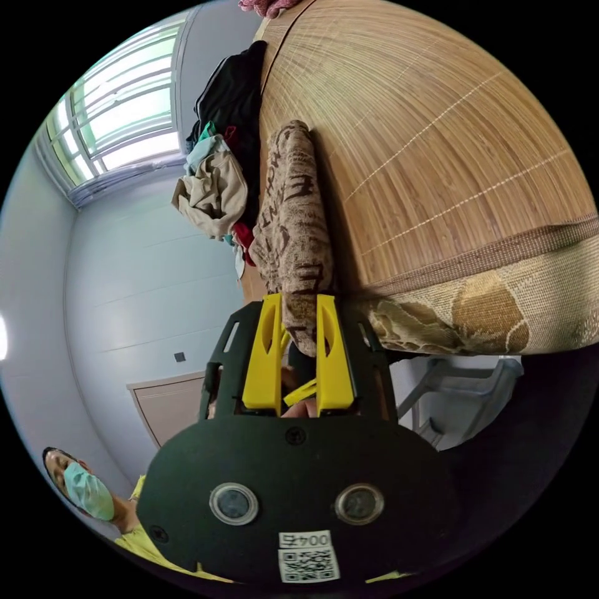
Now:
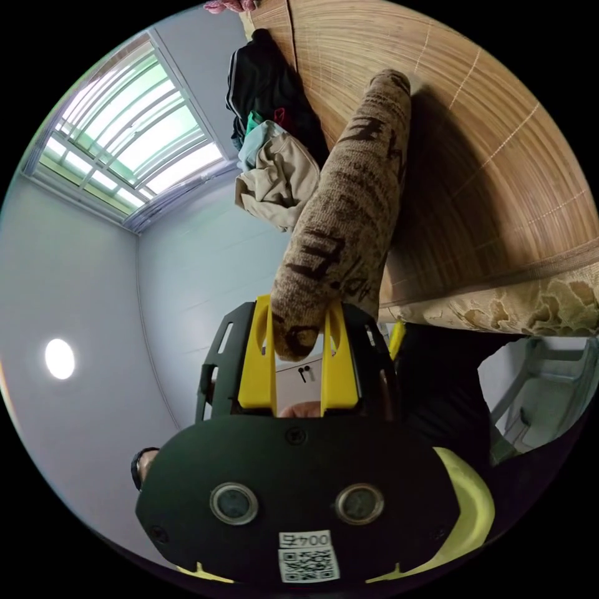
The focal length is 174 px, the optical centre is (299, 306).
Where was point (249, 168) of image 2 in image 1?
[190, 173]
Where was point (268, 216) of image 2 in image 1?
[197, 222]
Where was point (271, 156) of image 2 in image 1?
[210, 169]
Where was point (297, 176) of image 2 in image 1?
[228, 192]
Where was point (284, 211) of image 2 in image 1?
[210, 221]
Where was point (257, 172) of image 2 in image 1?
[195, 180]
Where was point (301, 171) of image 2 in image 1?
[231, 189]
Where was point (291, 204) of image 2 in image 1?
[217, 216]
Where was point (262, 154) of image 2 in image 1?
[204, 165]
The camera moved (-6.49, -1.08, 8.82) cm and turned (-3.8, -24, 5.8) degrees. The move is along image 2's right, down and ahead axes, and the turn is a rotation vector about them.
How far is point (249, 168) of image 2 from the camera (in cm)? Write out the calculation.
Match in image 1: (190, 173)
Lens distortion: too large to triangulate
Depth ≈ 51.8 cm
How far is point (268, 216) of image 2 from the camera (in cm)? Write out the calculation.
Match in image 1: (197, 222)
Lens distortion: too large to triangulate
Depth ≈ 65.5 cm
